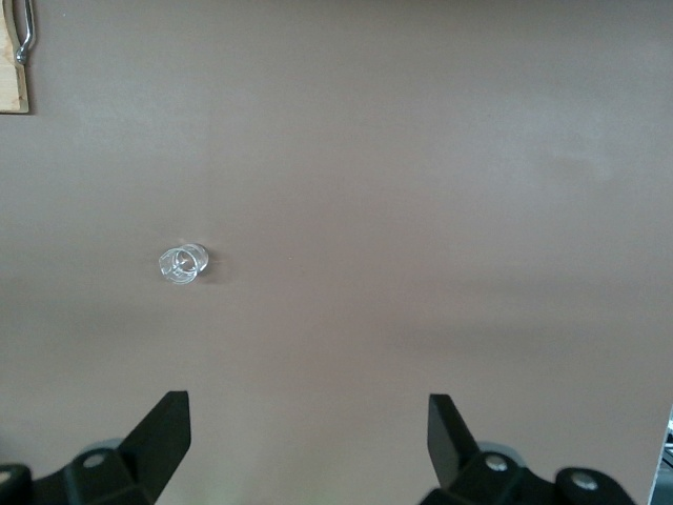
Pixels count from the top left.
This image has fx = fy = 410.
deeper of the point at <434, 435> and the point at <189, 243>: the point at <189, 243>
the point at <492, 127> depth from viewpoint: 569mm
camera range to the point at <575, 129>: 574mm
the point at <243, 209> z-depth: 578mm
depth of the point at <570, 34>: 549mm
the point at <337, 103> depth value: 555mm
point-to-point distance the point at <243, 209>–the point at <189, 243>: 93mm
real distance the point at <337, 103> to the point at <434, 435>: 494mm
